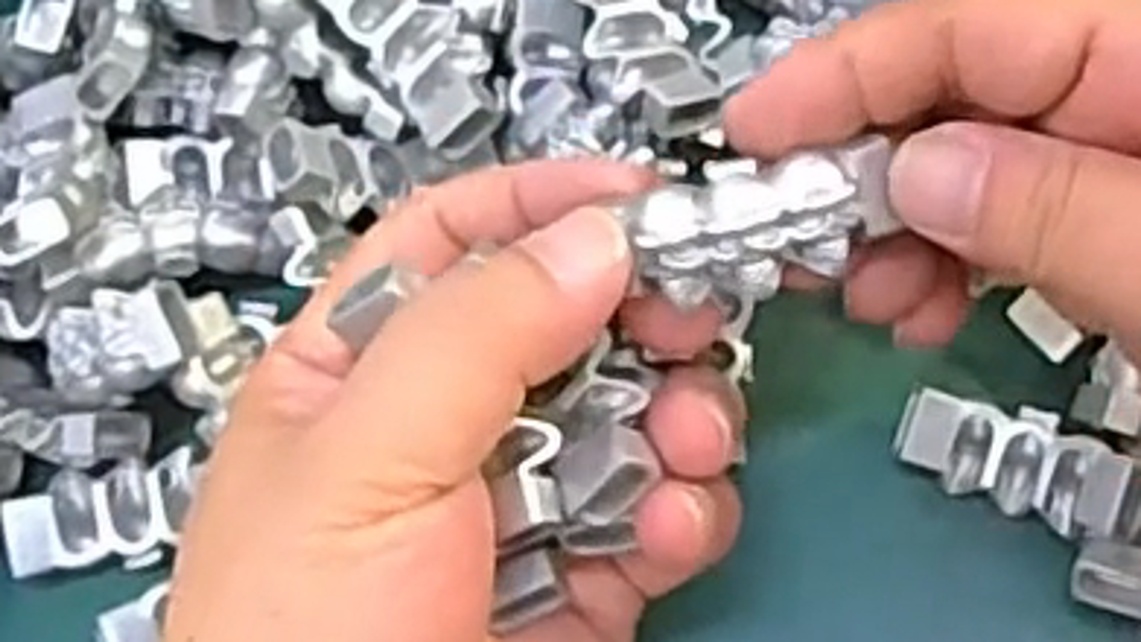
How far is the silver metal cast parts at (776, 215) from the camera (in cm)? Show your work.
Edges: (631, 253), (890, 210)
Actual size ≈ 4.0 cm
Size in the image = sqrt((890 - 631)^2 + (253 - 210)^2) = 263 px
Focal length ≈ 1640 px
Distance from the camera = focal length * actual size / size in the image = 1640 * 4.0 / 263 = 24.9 cm
